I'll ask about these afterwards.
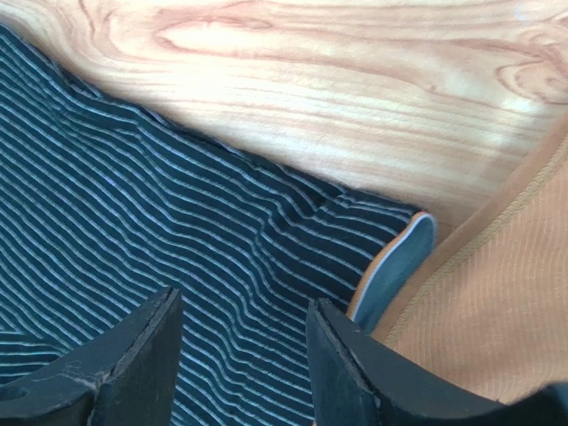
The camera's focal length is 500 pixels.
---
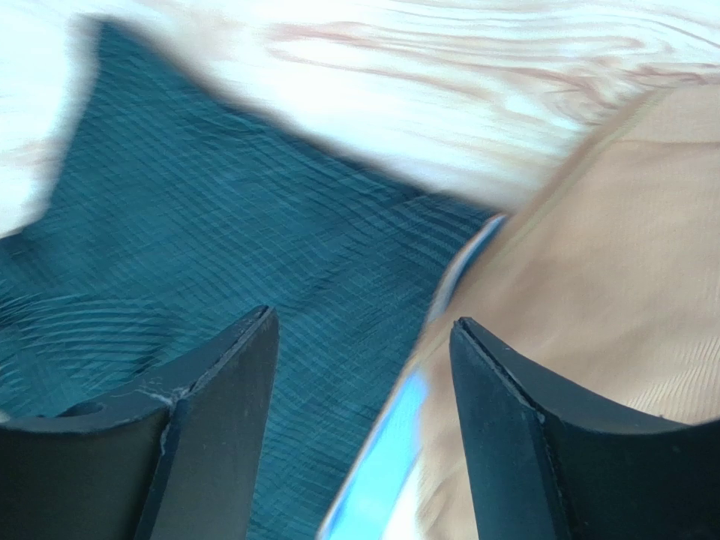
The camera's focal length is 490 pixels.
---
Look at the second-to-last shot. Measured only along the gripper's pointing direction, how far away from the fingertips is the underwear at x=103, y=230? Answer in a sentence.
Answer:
It's 0.061 m.
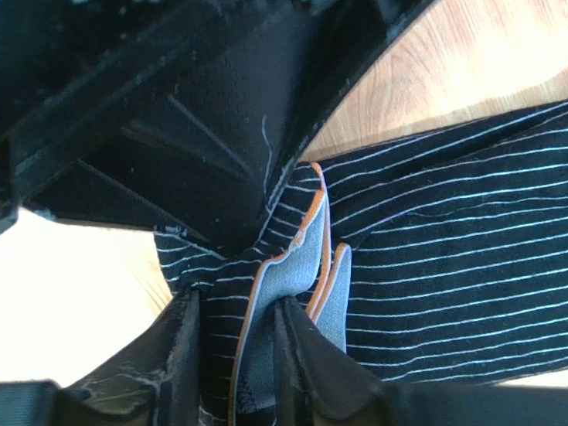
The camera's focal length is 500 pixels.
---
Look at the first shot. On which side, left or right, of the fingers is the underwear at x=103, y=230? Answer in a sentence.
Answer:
The answer is left.
